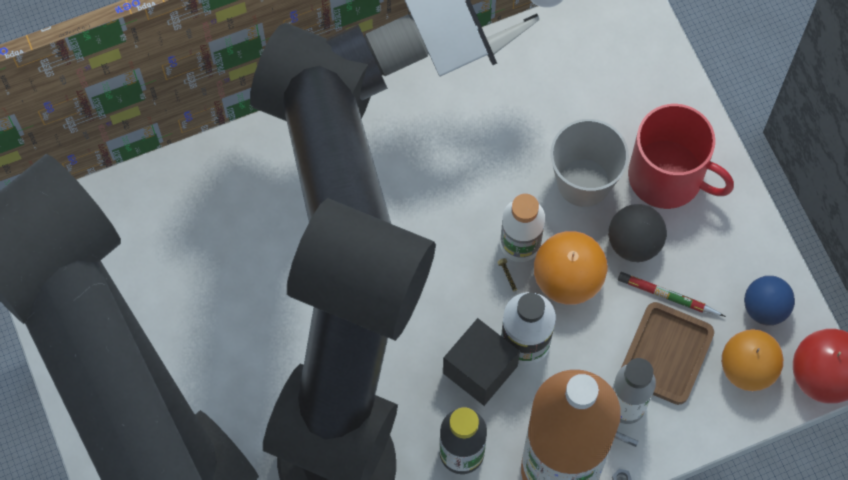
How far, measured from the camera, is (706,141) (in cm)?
212.4

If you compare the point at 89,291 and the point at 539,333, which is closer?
the point at 89,291

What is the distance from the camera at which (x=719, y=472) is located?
2858 millimetres

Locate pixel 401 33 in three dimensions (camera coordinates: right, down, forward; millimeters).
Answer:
(-24, -221, 1984)

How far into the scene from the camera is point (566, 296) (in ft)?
6.80

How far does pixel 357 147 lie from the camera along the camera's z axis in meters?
1.84

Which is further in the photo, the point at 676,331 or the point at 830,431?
the point at 830,431

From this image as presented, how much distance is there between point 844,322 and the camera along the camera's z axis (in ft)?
9.66

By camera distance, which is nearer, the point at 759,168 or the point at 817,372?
the point at 817,372

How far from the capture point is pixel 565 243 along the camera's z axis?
2073 mm

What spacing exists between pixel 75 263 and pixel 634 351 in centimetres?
80.3

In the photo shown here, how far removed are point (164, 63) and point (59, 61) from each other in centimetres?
14.6

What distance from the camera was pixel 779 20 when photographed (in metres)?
3.14

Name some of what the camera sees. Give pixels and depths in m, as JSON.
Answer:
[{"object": "ball", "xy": [637, 233], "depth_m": 2.087}, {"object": "bottle", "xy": [634, 389], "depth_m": 1.974}]

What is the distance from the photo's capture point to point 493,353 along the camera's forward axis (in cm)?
204.1

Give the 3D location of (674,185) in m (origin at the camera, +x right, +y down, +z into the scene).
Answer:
(0.284, -0.062, 2.101)

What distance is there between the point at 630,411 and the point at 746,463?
89.4 cm

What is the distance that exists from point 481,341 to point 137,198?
0.45 meters
